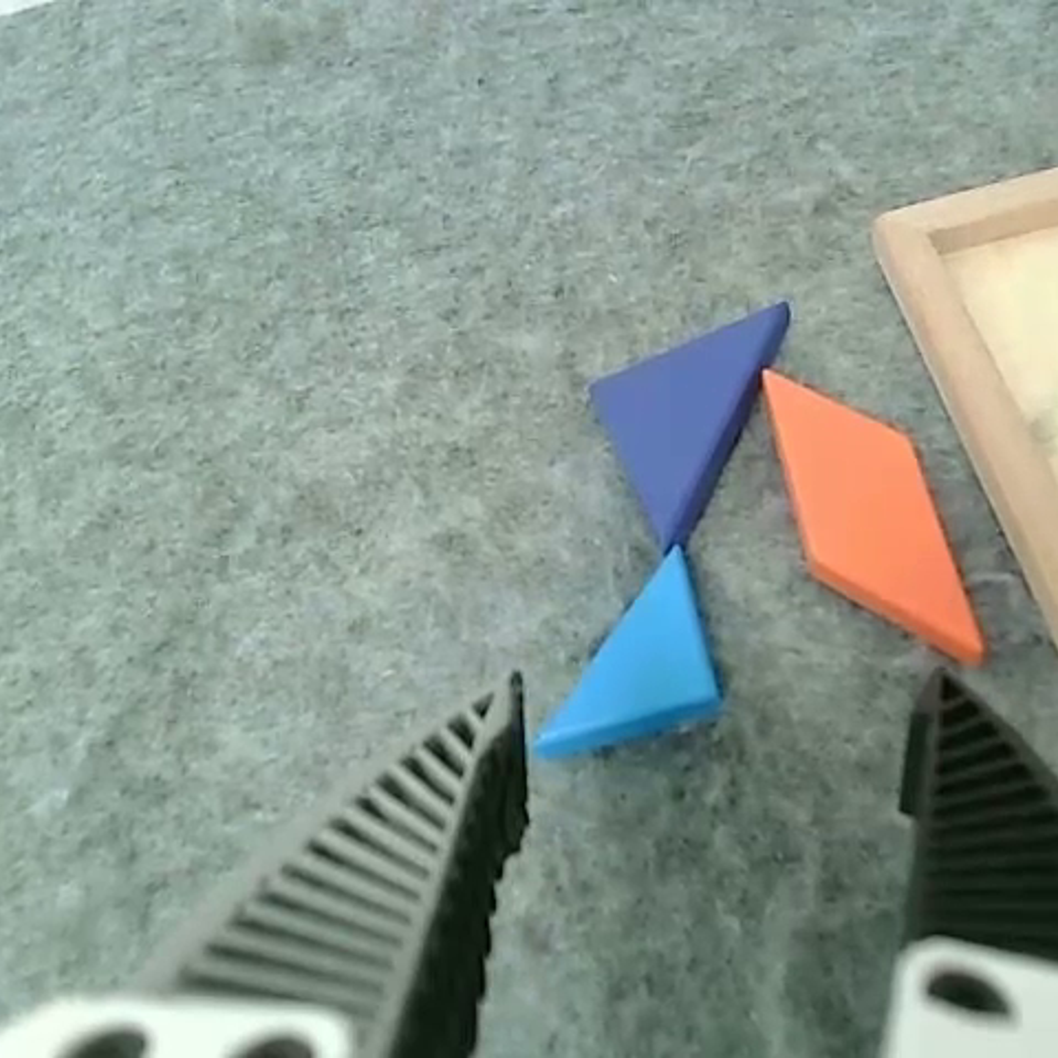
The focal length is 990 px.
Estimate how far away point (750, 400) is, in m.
0.21
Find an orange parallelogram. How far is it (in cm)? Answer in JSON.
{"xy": [871, 510], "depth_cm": 19.2}
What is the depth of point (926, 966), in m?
0.08
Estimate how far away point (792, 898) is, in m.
0.17
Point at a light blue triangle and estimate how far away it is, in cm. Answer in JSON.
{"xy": [642, 660], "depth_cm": 18.1}
